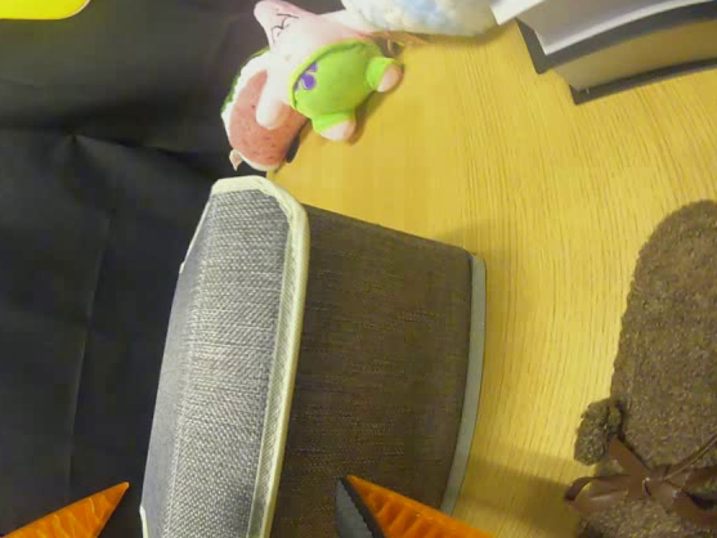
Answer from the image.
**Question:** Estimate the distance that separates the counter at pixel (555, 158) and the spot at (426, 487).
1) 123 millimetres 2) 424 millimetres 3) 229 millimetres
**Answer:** 3

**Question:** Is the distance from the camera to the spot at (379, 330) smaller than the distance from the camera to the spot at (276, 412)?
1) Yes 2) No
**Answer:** 2

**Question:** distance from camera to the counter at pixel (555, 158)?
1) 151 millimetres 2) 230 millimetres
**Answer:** 2

